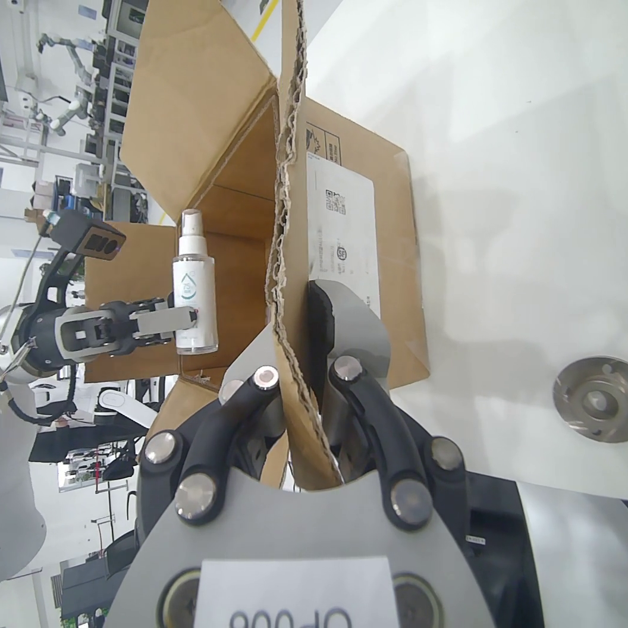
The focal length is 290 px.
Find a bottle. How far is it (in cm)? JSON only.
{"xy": [192, 267], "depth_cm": 30.7}
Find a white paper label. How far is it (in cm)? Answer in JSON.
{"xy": [335, 592], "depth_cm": 4.4}
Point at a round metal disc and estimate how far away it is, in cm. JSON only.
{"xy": [602, 398], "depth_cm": 16.8}
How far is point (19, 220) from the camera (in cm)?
463.8
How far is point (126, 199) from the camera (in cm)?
476.7
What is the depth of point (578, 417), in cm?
17.8
